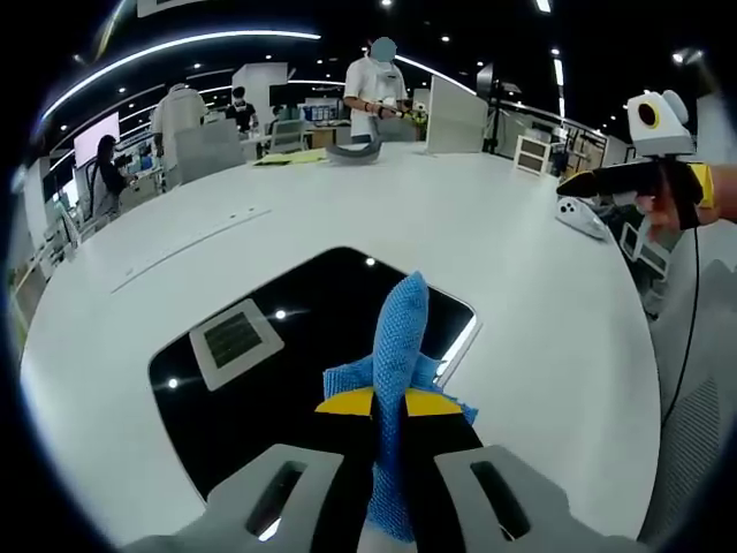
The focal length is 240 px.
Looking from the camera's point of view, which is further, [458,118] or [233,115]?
[233,115]

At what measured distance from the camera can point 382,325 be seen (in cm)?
12.0

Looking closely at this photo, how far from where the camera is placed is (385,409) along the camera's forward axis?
0.09 metres

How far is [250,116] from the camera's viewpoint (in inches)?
113.09

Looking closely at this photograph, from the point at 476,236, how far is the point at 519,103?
6.97m

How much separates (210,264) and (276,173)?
1.453 ft

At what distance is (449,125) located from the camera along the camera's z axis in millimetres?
930

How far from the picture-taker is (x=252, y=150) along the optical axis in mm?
2143

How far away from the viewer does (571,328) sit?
176 mm

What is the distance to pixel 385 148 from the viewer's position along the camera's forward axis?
3.225ft

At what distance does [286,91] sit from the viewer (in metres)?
2.70

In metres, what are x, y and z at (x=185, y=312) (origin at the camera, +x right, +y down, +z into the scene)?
(-0.179, 0.028, 0.168)

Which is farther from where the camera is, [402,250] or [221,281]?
[402,250]

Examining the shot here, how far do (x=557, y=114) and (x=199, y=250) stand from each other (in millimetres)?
7231

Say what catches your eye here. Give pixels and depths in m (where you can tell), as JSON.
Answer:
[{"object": "white worktop", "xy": [484, 229], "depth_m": 0.324}, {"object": "blue cleaning cloth", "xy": [401, 334], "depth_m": 0.115}, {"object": "mirror", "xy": [288, 369]}]

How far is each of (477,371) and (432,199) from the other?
33.3 centimetres

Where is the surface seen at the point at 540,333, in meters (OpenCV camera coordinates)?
(0.136, 0.044, 0.173)

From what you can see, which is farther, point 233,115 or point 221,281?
point 233,115
